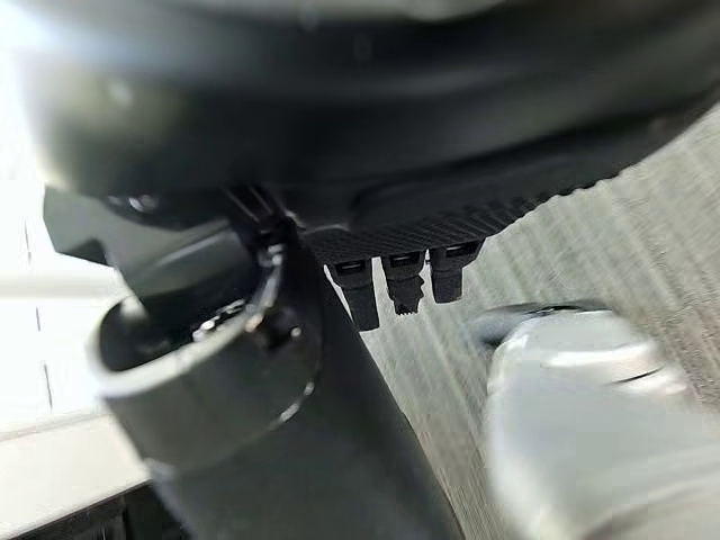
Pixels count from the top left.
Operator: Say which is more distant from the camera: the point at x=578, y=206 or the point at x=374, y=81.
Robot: The point at x=578, y=206
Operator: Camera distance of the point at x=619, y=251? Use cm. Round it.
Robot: 51 cm
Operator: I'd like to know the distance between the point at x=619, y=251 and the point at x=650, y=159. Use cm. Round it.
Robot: 14 cm
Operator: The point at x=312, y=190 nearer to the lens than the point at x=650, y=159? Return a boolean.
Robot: True
